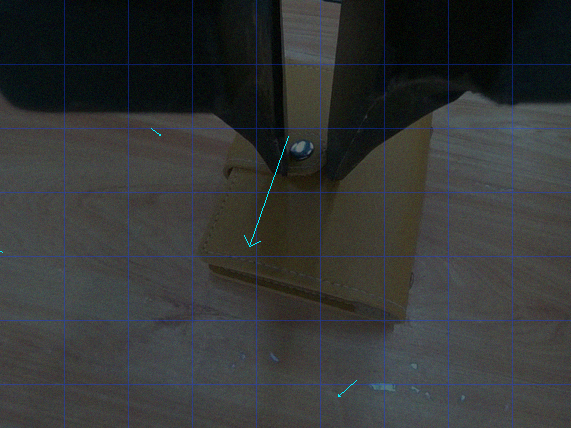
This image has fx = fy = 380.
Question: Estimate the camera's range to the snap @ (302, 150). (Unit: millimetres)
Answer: 158

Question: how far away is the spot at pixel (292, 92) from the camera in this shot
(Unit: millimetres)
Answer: 170

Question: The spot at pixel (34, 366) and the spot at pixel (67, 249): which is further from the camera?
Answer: spot at pixel (67, 249)

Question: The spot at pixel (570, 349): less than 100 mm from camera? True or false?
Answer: False

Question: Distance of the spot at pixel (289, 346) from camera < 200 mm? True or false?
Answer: True

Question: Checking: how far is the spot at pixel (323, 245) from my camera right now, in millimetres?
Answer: 142

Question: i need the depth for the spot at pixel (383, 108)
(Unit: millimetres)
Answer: 83

